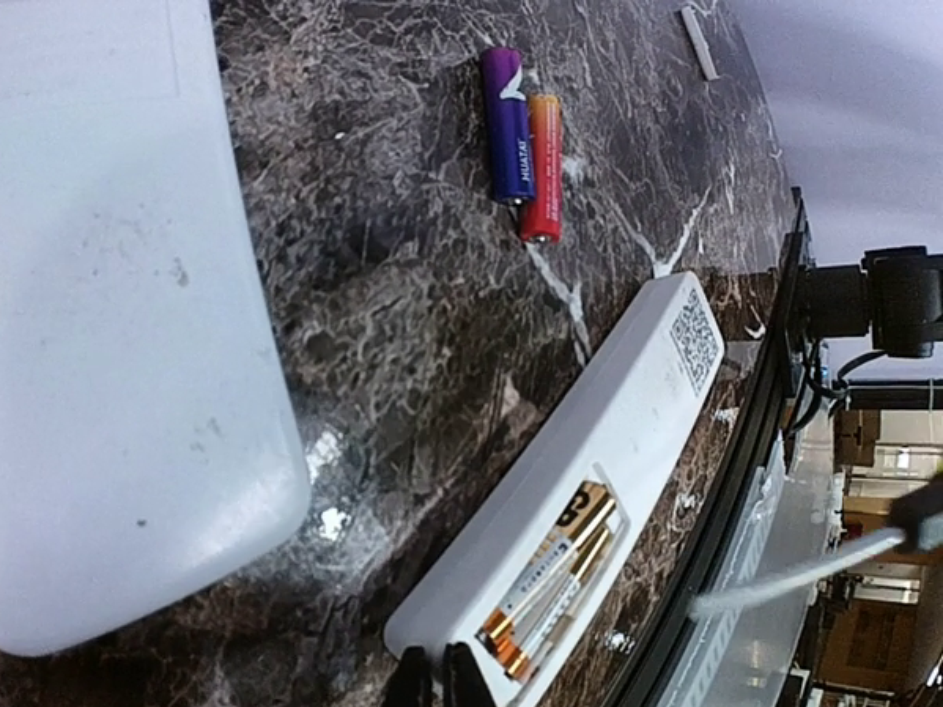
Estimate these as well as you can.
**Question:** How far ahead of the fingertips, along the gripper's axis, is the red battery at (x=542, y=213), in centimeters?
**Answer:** 7.1 cm

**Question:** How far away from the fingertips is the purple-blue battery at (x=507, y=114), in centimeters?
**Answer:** 12.4 cm

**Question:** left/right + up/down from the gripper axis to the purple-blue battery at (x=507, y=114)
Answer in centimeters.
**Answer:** Right: 1.7 cm, then up: 9.7 cm

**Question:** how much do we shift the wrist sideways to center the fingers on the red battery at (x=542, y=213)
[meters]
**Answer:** Right: 0.026 m

